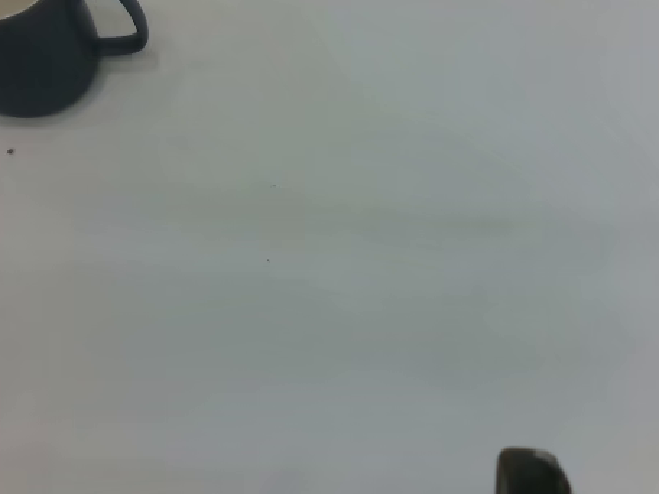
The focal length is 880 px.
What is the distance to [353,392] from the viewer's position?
1.573 ft

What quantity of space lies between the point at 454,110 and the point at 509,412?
20.4cm

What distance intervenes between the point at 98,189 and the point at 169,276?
7.8cm

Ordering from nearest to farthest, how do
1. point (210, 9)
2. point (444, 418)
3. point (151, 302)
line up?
point (444, 418)
point (151, 302)
point (210, 9)

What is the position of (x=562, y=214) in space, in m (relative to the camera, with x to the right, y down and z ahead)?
(0.141, -0.020, 0.531)

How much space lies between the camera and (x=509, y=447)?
462 millimetres

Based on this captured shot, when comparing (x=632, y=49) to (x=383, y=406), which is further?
(x=632, y=49)

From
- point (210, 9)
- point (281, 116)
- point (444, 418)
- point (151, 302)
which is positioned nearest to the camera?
point (444, 418)

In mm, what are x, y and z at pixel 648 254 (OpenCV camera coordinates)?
(187, 5, 516)

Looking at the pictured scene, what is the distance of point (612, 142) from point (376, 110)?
15.0cm

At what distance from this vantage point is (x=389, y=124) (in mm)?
566

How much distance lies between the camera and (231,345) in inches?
19.48

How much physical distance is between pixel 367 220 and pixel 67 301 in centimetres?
18.2

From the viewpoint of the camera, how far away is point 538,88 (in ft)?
1.895

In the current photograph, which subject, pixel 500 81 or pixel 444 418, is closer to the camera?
pixel 444 418

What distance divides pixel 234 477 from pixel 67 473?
0.088 meters

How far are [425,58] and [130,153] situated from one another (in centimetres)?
20.4

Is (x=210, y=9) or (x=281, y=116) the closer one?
(x=281, y=116)

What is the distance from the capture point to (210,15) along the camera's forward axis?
615mm

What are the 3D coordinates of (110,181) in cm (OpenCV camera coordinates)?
(-13.6, -4.1, 55.1)

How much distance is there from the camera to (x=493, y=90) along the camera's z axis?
0.578m

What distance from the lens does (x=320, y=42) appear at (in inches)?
23.68

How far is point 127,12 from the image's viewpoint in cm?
55.7
